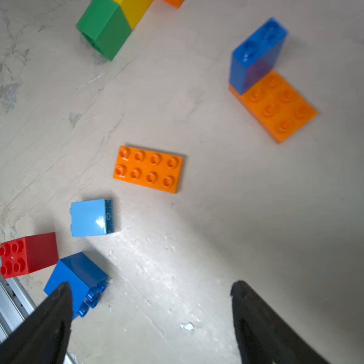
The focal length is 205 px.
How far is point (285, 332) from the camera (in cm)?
6.6
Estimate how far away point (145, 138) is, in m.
0.206
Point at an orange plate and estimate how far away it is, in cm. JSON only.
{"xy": [271, 94], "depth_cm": 16.6}
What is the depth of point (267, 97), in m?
0.167
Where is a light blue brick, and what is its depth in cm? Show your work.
Position in the image: (89, 217)
Endpoints: (71, 219), (113, 216)
Apparent size = sqrt((113 - 71)^2 + (219 - 216)^2) = 42 px
Actual size: about 4.1 cm
Distance = focal length * actual size / apparent size = 205 * 4.1 / 42 = 20.0 cm
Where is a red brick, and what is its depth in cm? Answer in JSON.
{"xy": [28, 255], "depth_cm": 19.0}
